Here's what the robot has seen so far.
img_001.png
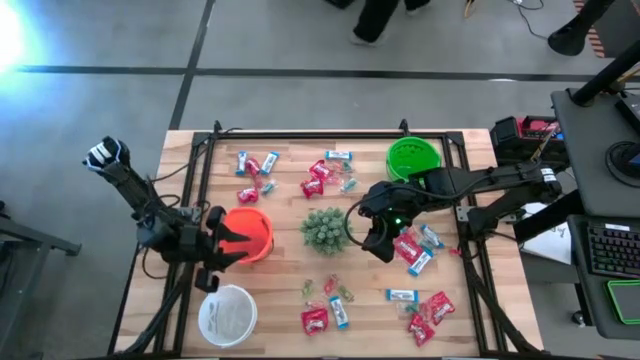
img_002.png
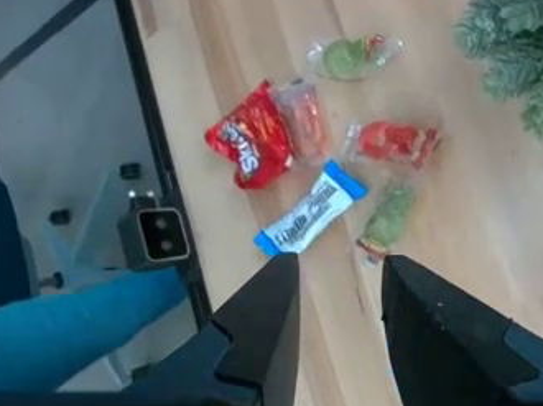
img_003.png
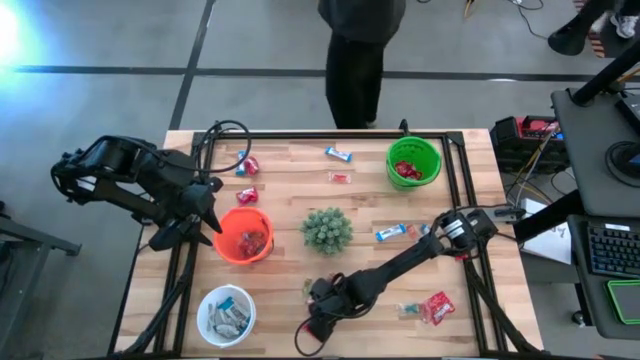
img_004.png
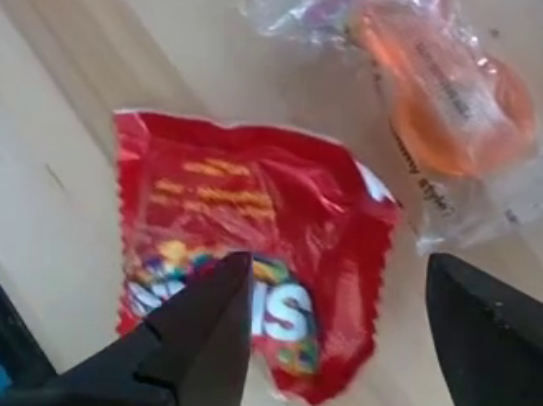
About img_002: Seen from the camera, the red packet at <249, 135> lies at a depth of 0.407 meters.
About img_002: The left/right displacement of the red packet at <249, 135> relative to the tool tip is 0.052 meters left.
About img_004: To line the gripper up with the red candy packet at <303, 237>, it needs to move 0.010 meters left.
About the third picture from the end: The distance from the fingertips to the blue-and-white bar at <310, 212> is 0.271 meters.
